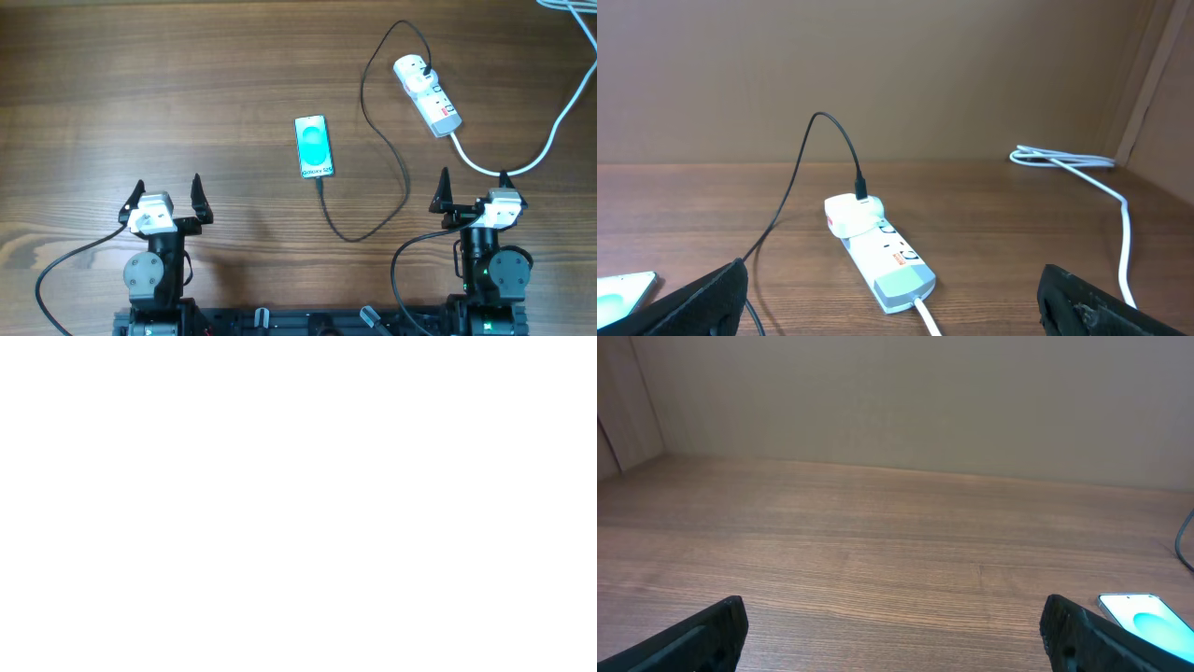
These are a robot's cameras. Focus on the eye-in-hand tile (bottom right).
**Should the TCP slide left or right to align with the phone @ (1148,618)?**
right

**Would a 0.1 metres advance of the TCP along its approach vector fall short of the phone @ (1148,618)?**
yes

